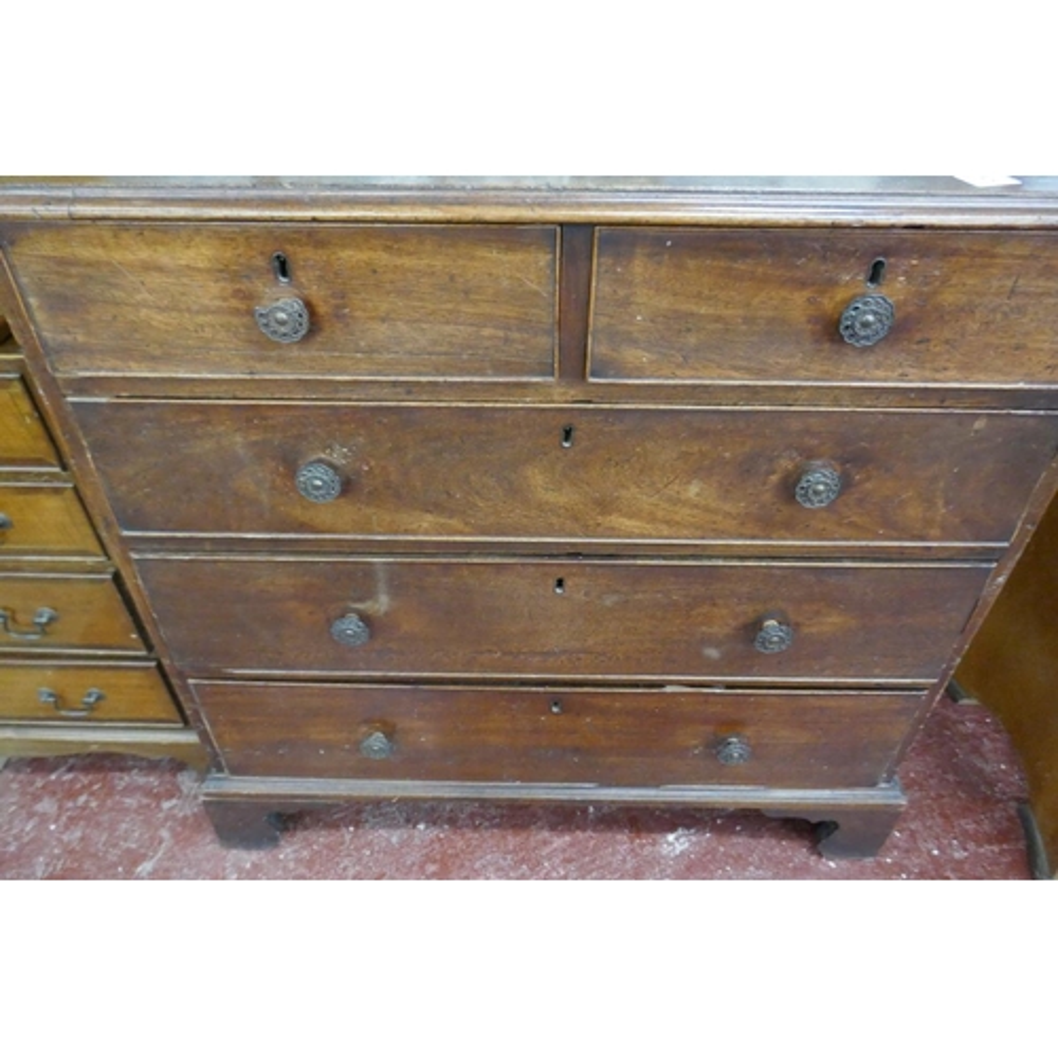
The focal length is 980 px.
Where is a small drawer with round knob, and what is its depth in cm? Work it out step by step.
Location: (293, 297)
Edges: (22, 288), (555, 305)
Span in pixels = √((555 − 22)² + (305 − 288)²) = 533 px
Real span ≈ 50.4 cm
Depth = focal length × real span ÷ span in pixels = 980 × 50.4 ÷ 533 = 92.7 cm
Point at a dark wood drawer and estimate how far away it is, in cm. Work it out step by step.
Location: (563, 621)
Edges: (157, 614), (963, 621)
Span in pixels = √((963 − 157)² + (621 − 614)²) = 806 px
Real span ≈ 92.7 cm
Depth = focal length × real span ÷ span in pixels = 980 × 92.7 ÷ 806 = 112.7 cm
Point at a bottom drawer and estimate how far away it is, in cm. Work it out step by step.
Location: (561, 733)
Edges: (206, 720), (898, 739)
Span in pixels = √((898 − 206)² + (739 − 720)²) = 692 px
Real span ≈ 87.6 cm
Depth = focal length × real span ÷ span in pixels = 980 × 87.6 ÷ 692 = 124.1 cm
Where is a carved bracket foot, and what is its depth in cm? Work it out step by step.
Location: (244, 824)
Edges: (206, 809), (278, 836)
Span in pixels = √((278 − 206)² + (836 − 809)²) = 77 px
Real span ≈ 10.7 cm
Depth = focal length × real span ÷ span in pixels = 980 × 10.7 ÷ 77 = 136.2 cm
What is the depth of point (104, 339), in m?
0.955
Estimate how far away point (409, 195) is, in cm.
88.4
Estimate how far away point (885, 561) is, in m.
1.071
